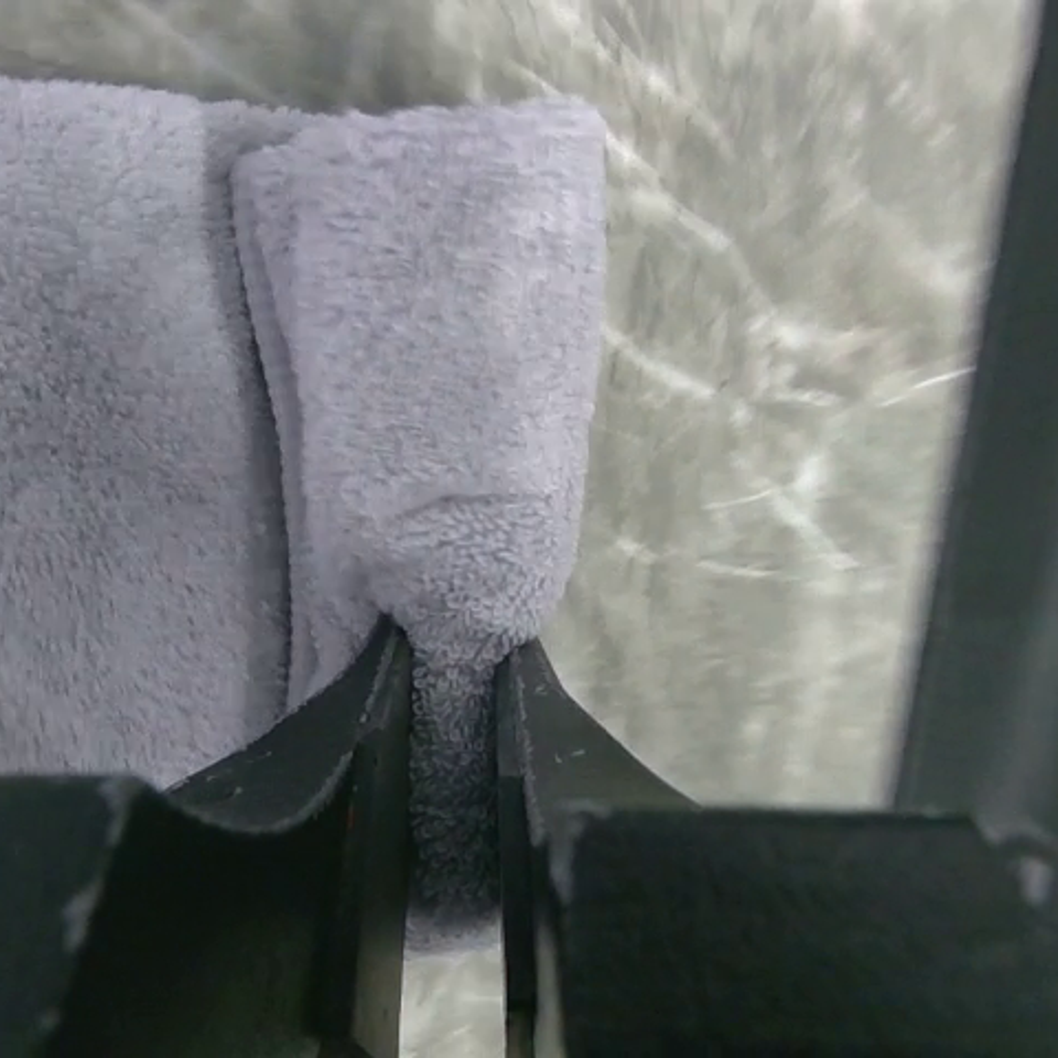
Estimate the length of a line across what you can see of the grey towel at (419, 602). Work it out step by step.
True span: about 12.4 cm
Edges: (419, 111), (419, 944)
Apparent span = 944 - 111 = 833 px
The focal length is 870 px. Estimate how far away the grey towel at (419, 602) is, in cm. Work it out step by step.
Depth = focal length * true span / apparent span = 870 * 12.4 / 833 = 13.0 cm
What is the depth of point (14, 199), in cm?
11.4
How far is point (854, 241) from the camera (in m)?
0.191
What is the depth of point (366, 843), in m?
0.080
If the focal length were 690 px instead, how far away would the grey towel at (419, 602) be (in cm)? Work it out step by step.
Depth = focal length * true span / apparent span = 690 * 12.4 / 833 = 10.3 cm
